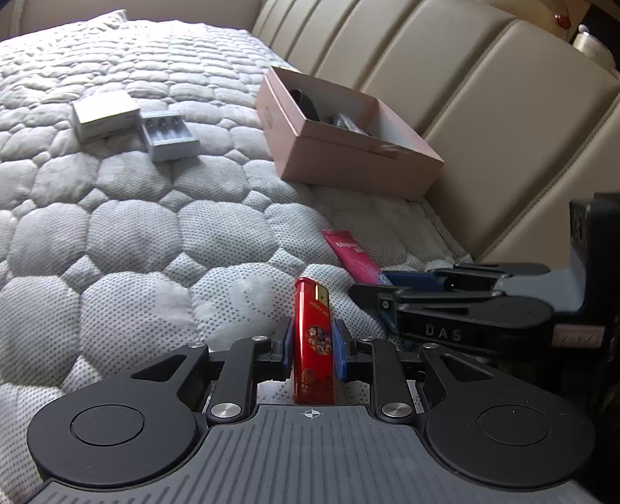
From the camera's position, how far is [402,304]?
0.165m

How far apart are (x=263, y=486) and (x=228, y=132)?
1.102ft

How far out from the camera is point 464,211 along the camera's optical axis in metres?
0.339

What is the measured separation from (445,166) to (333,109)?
0.652ft

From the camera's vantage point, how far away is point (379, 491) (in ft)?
0.125

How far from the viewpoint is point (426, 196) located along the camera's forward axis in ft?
1.273

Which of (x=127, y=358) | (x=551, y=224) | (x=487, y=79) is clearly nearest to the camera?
(x=127, y=358)

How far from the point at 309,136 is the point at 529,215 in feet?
0.864

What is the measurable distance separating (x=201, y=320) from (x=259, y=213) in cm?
11.2

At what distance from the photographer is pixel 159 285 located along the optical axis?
0.153 metres

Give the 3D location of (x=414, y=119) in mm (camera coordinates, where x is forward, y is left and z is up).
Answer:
(393, -160, 212)

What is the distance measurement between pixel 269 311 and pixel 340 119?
31.7 centimetres

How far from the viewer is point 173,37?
1.941ft

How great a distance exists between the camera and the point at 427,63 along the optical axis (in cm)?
35.7

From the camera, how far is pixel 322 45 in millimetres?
572

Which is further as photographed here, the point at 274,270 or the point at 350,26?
the point at 350,26

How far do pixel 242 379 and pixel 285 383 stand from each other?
70 millimetres

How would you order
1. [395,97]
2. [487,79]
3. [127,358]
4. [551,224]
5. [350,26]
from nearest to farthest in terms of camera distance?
1. [127,358]
2. [551,224]
3. [487,79]
4. [395,97]
5. [350,26]

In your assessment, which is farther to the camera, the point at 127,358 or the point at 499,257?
the point at 499,257

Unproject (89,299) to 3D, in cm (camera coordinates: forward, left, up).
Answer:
(12.9, 12.7, -2.5)

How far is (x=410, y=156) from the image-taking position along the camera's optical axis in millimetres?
301

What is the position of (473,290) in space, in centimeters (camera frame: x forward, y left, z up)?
(19.5, -12.3, -2.7)

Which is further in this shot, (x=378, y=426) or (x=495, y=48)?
(x=495, y=48)
